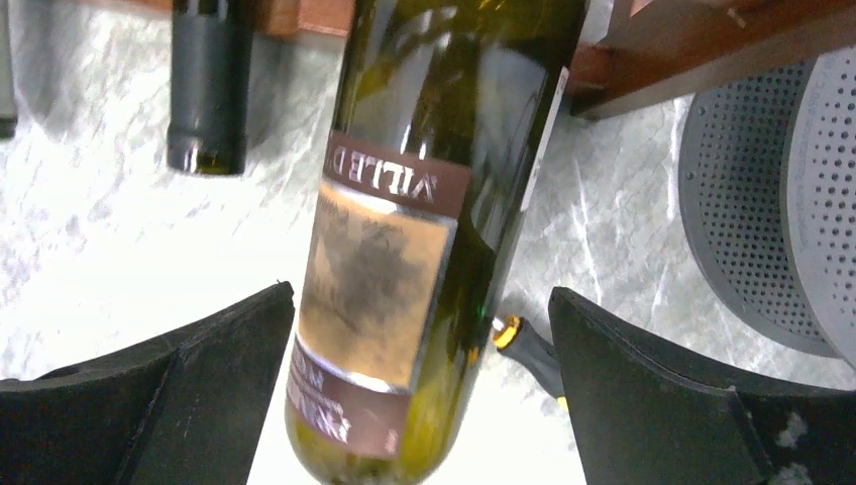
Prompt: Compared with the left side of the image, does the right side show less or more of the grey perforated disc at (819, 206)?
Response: More.

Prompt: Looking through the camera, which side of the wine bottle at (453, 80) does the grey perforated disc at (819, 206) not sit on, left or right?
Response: Left.

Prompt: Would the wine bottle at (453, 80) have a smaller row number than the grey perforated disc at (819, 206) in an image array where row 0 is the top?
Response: Yes.

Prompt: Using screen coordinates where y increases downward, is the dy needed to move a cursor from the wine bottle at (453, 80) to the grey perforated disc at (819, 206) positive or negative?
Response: Positive.

